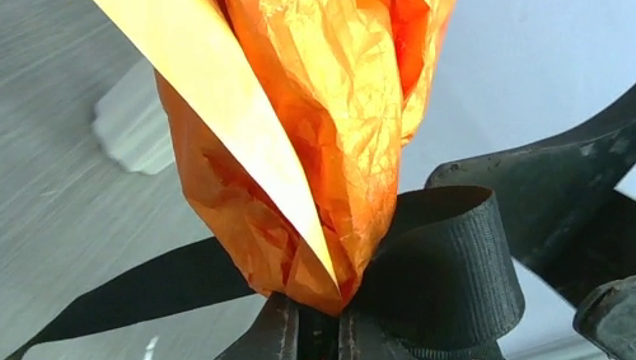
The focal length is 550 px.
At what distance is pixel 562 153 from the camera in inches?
8.43

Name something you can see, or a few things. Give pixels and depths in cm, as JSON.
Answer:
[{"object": "black ribbon", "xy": [449, 265], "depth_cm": 12.1}]

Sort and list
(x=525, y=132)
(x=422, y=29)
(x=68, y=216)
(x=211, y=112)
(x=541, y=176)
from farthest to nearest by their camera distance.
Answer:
(x=525, y=132)
(x=68, y=216)
(x=541, y=176)
(x=422, y=29)
(x=211, y=112)

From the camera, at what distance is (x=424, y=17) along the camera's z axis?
0.409 feet

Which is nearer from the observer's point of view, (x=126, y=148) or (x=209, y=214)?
(x=209, y=214)

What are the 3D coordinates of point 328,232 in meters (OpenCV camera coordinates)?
(0.002, 0.011, 0.118)

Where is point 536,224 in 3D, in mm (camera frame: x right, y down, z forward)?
(90, 18, 225)

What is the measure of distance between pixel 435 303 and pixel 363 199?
0.029 m

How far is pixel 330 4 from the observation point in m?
0.111

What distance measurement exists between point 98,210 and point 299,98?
1.279ft

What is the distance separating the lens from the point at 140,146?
47.5 cm

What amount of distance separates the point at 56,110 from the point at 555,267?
0.412 metres

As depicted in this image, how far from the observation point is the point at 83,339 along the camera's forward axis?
39.3 cm

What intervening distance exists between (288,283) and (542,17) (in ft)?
1.630

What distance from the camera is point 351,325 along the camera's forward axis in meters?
0.106

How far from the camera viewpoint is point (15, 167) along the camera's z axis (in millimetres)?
418

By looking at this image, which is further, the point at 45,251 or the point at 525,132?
the point at 525,132

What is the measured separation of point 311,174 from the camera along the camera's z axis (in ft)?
0.380
